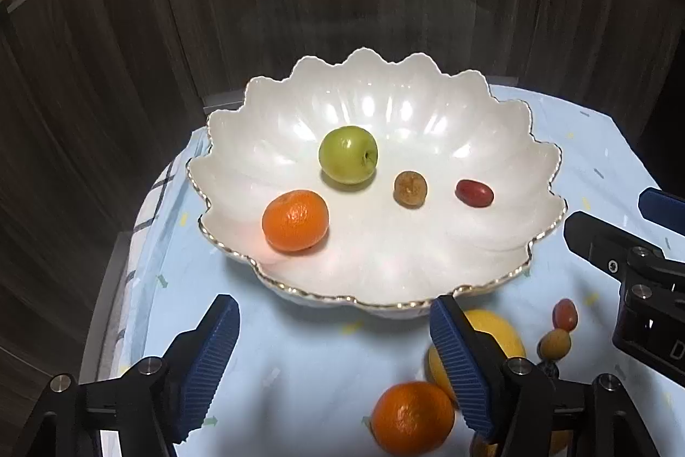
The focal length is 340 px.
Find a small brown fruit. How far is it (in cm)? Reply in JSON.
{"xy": [410, 189], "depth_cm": 25.5}
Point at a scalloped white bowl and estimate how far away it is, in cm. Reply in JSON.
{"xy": [501, 181], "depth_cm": 26.2}
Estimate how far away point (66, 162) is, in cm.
58.3
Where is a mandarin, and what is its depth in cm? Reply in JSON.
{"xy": [294, 221], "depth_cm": 21.9}
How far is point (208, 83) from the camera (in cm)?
50.8
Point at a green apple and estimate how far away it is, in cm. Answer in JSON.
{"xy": [348, 154], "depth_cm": 25.8}
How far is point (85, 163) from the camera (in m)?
0.603
